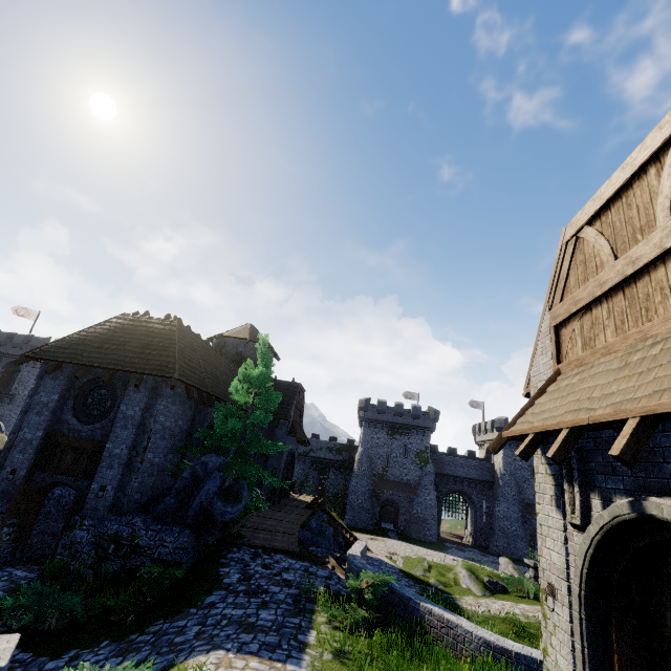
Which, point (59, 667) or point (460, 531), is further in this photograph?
point (460, 531)

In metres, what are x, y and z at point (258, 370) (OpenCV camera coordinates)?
(-3.85, 1.76, 16.77)

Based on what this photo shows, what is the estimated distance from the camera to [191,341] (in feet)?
58.1

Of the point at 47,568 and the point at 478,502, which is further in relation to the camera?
the point at 478,502

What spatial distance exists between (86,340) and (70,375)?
1.78 metres

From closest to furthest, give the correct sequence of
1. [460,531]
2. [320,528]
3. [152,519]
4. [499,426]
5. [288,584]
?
[288,584] → [152,519] → [320,528] → [499,426] → [460,531]

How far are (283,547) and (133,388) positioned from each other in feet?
29.8

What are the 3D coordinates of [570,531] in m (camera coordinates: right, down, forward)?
(4.04, 3.35, 5.75)

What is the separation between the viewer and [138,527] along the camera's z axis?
12125 mm

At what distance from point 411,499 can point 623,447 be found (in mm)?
47851

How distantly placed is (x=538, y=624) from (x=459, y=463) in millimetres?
36288

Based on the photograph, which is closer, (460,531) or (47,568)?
(47,568)

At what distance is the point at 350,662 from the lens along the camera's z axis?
6590mm

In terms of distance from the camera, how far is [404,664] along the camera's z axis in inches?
280

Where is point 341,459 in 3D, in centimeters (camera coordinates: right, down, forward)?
(87, 1871, 5053)

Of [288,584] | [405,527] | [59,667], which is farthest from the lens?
[405,527]

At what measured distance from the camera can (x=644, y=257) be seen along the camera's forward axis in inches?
191

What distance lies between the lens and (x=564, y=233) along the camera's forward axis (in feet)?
23.1

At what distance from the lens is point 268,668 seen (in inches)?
247

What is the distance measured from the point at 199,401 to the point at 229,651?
1113 cm

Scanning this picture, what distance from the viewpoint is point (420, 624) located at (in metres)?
8.67

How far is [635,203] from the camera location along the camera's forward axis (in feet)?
17.3

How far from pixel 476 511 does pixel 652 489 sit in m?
51.6
